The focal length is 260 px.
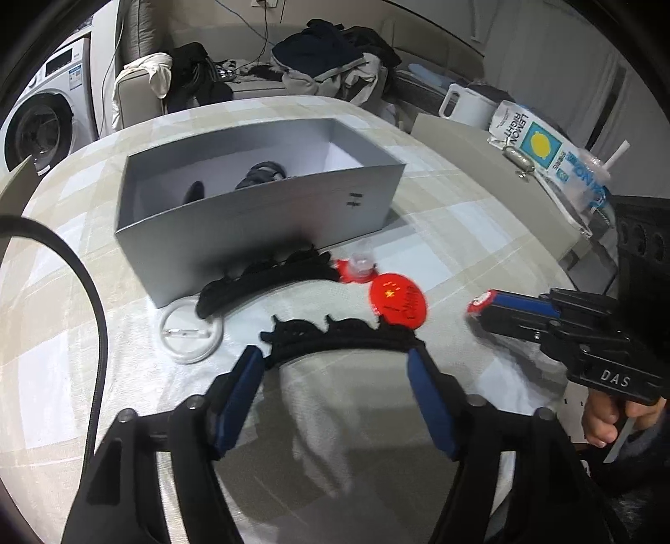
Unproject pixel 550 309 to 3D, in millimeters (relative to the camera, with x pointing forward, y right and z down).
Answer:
(122, 138, 15)

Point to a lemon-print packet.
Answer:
(544, 151)

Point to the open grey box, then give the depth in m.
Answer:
[260, 221], 0.134 m

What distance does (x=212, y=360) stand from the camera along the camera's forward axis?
124 mm

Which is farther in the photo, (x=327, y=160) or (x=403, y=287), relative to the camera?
(x=327, y=160)

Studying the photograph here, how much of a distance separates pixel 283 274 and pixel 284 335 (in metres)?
0.039

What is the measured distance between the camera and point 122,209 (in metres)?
0.096

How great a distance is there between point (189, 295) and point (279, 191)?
8.4 cm

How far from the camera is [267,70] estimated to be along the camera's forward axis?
908 mm

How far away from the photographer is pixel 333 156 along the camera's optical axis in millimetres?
226

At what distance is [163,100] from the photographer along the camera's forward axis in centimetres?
62.7

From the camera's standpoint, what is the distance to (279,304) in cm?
15.2

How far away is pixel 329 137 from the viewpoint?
0.217 meters

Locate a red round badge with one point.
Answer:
(398, 299)

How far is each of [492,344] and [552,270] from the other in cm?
20.0

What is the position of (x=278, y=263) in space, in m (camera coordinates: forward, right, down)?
(0.161, -0.036, -0.014)

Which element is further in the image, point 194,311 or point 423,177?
point 423,177

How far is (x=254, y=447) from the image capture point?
0.102 m

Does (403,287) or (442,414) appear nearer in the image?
(442,414)

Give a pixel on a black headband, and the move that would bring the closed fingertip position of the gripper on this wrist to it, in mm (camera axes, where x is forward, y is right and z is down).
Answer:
[339,332], offset (12, 3, -9)

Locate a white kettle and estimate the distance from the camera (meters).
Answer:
(465,104), 0.670 meters

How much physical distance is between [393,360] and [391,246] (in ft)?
0.316
